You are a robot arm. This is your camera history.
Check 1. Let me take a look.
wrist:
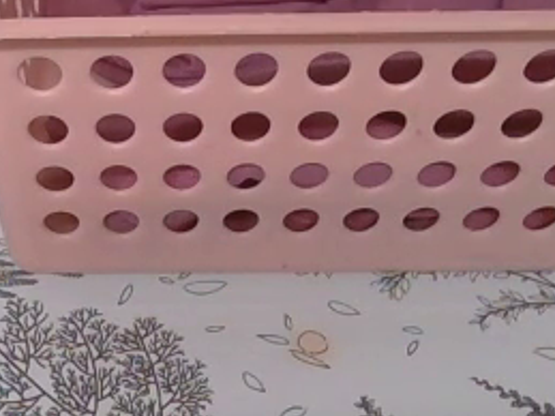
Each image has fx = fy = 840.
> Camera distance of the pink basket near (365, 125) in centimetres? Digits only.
19
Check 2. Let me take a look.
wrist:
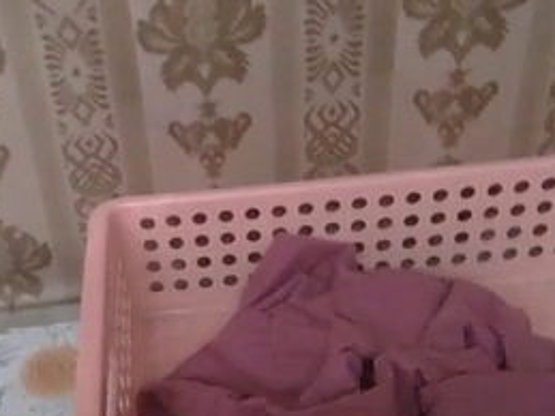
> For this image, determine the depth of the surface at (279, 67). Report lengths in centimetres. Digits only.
47
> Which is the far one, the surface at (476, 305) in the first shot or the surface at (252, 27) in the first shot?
surface at (476, 305) in the first shot
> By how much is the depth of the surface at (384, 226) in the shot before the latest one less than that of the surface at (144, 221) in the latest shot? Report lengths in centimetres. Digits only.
25
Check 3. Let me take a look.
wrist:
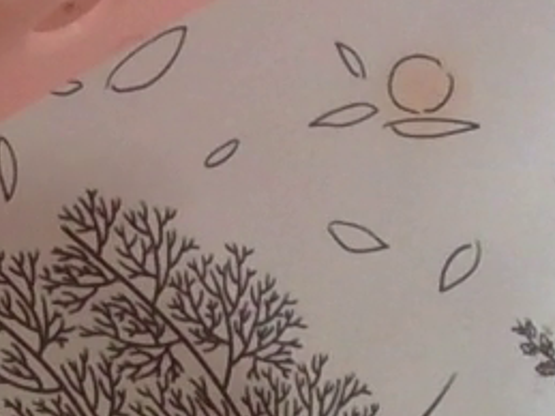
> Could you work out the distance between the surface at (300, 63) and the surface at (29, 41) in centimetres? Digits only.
4
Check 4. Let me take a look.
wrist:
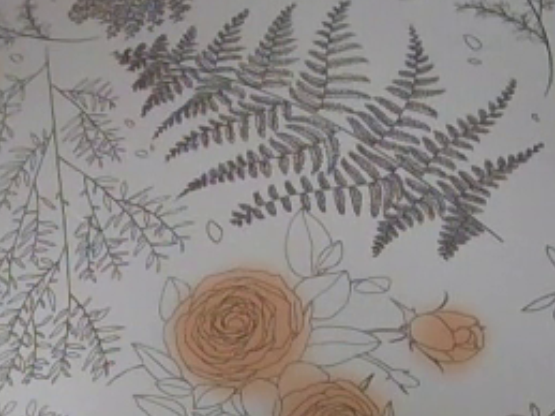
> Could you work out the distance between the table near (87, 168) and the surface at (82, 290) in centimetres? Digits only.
5
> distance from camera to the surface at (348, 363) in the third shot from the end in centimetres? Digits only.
38
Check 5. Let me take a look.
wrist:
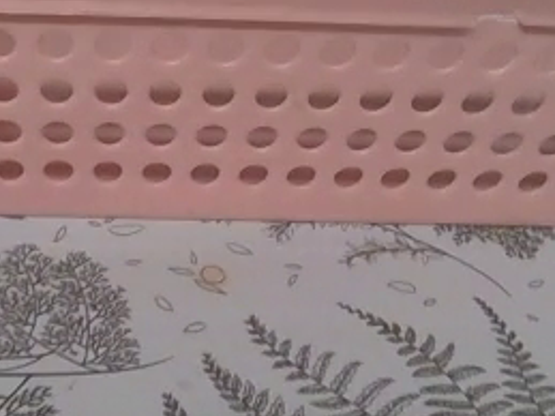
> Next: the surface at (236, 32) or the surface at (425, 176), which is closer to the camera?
surface at (236, 32)
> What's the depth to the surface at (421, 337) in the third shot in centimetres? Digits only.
10
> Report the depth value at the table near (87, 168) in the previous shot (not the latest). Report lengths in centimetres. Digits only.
29
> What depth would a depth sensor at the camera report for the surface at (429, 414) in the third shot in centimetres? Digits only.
10
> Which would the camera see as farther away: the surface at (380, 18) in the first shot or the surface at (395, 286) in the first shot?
surface at (395, 286) in the first shot
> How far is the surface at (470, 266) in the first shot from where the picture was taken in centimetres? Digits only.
23
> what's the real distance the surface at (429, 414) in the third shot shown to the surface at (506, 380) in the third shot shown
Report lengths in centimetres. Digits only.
1
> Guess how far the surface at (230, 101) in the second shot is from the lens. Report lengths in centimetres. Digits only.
48
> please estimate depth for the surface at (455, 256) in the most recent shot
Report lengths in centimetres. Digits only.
28
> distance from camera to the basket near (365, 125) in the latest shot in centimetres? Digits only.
25
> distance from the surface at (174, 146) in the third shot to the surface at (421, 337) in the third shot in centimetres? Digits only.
4
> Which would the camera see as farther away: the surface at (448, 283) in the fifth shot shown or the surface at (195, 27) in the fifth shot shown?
surface at (448, 283) in the fifth shot shown
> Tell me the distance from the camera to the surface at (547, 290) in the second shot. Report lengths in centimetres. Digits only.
51
